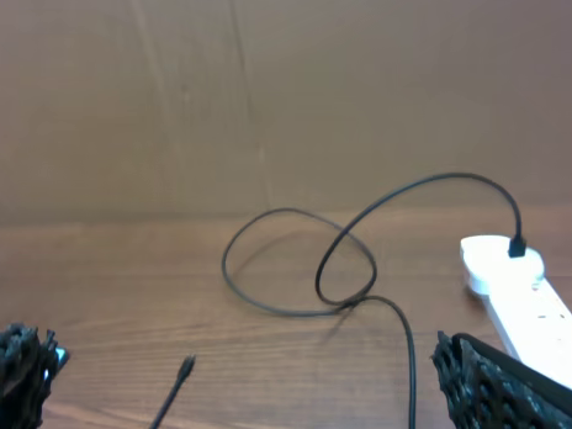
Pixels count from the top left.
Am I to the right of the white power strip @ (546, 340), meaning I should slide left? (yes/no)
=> no
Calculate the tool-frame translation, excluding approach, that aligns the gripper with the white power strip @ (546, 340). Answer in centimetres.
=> Aligning the claw with the white power strip @ (546, 340) in the tool frame takes 26.0 cm to the right and 18.4 cm down.
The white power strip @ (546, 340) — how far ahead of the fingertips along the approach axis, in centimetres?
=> The forward distance from the fingertips along the gripper's pointing direction to the white power strip @ (546, 340) is 20.0 cm.
